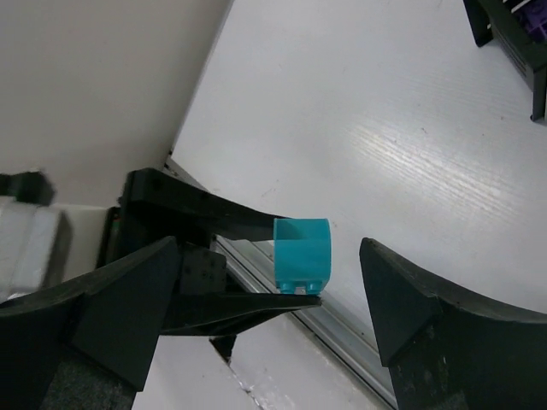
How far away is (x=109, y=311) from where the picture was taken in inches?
3.59

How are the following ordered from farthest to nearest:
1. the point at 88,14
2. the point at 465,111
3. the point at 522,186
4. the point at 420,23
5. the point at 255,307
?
1. the point at 88,14
2. the point at 420,23
3. the point at 465,111
4. the point at 522,186
5. the point at 255,307

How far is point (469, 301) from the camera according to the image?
0.259 feet

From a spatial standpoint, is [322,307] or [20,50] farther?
[20,50]

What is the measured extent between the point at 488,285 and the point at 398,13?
0.34 meters

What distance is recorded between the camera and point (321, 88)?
0.48 m

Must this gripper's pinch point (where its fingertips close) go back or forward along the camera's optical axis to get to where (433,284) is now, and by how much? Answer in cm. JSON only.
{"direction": "back", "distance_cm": 5.7}

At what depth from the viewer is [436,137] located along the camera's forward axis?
1.246ft

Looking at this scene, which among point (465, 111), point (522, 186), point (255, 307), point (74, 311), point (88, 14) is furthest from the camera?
point (88, 14)

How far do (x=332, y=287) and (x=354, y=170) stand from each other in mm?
157

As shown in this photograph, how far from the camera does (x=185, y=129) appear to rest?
0.66m

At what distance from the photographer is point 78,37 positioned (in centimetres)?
53.0

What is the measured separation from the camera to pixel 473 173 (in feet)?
1.16

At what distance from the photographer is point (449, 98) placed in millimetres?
374

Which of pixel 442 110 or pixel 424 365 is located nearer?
pixel 424 365

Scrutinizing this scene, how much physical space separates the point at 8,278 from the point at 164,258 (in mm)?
66

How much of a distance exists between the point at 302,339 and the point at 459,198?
0.27m

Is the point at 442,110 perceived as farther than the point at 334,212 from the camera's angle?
No

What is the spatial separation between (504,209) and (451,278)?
89 mm

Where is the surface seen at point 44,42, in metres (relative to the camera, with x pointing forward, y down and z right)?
(0.506, -0.245, -0.362)

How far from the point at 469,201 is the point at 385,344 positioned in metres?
0.30

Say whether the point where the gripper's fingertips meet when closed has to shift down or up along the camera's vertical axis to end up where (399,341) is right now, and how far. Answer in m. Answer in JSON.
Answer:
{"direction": "down", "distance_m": 0.022}

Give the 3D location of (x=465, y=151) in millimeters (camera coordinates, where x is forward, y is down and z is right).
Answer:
(360, -55, 200)

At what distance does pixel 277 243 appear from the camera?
196 millimetres

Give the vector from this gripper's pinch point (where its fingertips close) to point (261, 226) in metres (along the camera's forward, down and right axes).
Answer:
(0.072, -0.003, -0.007)

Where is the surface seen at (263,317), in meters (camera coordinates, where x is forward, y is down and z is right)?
(0.233, 0.080, -0.012)

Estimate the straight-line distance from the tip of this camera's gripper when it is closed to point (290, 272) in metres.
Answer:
0.05
